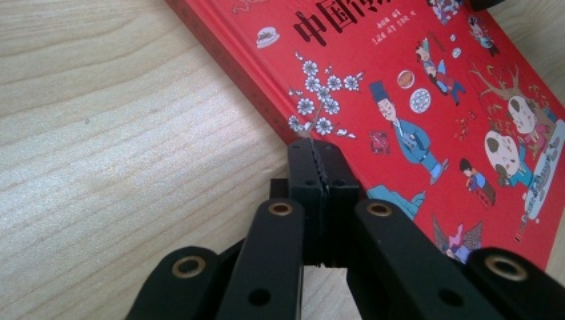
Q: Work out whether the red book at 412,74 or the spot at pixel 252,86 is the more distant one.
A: the red book at 412,74
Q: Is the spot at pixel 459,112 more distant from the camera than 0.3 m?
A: no
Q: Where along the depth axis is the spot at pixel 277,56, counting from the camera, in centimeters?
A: 10.1 cm
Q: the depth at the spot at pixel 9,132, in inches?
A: 3.2 in
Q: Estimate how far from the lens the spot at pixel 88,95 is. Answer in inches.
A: 3.6 in
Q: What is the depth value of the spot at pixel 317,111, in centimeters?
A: 10.1 cm
